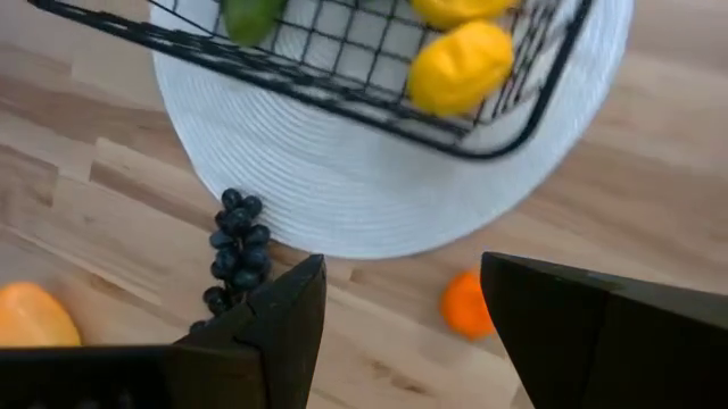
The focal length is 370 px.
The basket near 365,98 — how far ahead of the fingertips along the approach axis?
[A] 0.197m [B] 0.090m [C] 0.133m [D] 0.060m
[A] 0.197m
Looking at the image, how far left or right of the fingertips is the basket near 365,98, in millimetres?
15mm left
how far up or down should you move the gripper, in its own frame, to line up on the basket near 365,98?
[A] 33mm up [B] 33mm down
[A] 33mm up
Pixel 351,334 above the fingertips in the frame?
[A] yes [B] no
[B] no
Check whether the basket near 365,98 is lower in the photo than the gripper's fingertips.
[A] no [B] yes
[A] no
